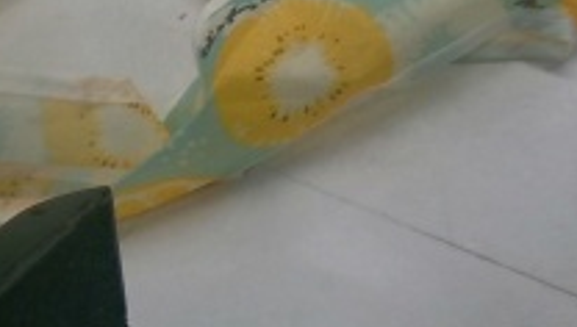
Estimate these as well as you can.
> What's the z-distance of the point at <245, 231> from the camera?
Approx. 169 millimetres.
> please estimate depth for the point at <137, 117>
Approx. 174 millimetres.
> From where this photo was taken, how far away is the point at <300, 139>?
Approx. 181 millimetres.
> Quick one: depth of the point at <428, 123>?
Approx. 170 millimetres.
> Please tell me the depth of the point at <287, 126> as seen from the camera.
Approx. 161 millimetres.
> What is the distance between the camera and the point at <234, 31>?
Approx. 162 millimetres.
